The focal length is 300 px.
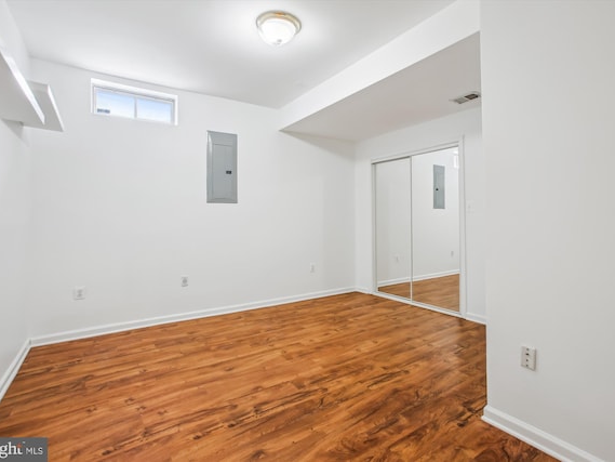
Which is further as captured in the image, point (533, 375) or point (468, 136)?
point (468, 136)

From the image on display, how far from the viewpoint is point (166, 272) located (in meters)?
3.50

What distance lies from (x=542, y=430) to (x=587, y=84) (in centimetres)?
161

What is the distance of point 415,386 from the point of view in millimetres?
2012

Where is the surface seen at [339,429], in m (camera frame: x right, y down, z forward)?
(0.18, 1.06, 1.61)

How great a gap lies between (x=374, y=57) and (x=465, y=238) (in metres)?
2.18

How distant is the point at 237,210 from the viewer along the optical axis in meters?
3.92

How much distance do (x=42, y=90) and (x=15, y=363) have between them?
6.78 feet

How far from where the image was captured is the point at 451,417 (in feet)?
5.51

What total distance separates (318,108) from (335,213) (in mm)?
1750

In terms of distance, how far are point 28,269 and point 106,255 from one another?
589 millimetres

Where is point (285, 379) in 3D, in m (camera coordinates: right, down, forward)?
(-0.15, 1.06, 2.17)

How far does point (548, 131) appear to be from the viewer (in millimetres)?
1388

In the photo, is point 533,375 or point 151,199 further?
point 151,199

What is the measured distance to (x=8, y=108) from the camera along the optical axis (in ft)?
5.33

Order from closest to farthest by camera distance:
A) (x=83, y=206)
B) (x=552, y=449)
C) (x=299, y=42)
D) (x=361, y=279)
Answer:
(x=552, y=449) → (x=299, y=42) → (x=83, y=206) → (x=361, y=279)

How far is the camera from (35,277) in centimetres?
290

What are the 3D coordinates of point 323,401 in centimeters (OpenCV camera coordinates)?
(10, 106, 187)

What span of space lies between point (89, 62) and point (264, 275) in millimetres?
2898

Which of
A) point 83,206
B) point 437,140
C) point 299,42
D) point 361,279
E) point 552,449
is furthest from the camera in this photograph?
point 361,279

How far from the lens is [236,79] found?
10.9 ft

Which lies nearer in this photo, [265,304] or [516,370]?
[516,370]

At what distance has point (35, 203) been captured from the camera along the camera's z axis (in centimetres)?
290
